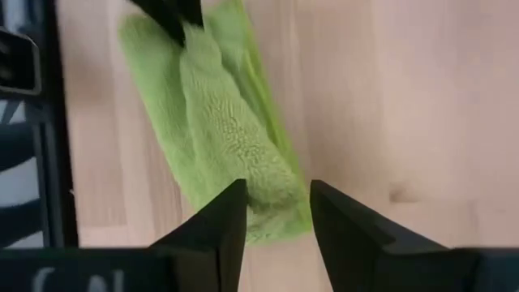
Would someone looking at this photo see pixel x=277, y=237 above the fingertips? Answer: No.
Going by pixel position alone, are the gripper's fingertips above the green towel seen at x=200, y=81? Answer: No.
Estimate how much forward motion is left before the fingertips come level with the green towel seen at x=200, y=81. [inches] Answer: Something like 2.4in.
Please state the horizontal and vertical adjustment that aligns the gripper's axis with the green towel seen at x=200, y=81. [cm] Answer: It's 4.6cm to the left and 3.7cm up.
